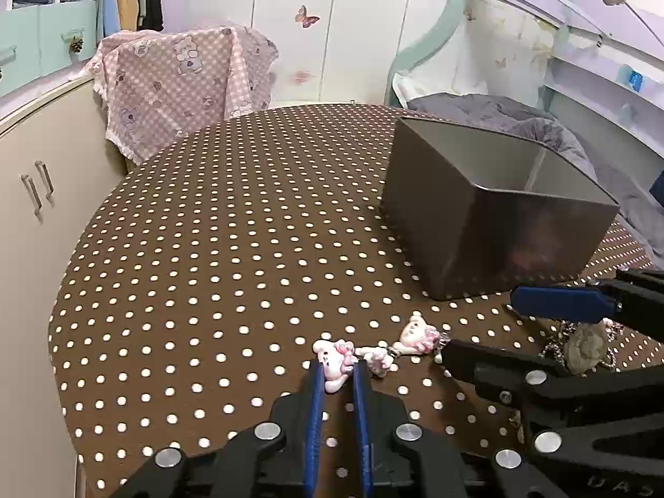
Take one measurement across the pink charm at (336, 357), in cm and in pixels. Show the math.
Actual span ~ 1.9 cm
Opposite edges: (331, 341), (344, 383)
Span in pixels = sqrt((344 - 331)**2 + (383 - 341)**2) = 44 px
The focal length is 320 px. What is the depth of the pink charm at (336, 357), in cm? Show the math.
Distance = focal length * actual span / span in pixels = 320 * 1.9 / 44 = 13.8 cm
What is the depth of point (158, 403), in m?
0.109
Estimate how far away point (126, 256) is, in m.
0.164
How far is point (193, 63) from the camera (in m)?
0.728
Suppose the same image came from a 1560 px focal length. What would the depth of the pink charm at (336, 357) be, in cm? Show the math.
Distance = focal length * actual span / span in pixels = 1560 * 1.9 / 44 = 67.4 cm
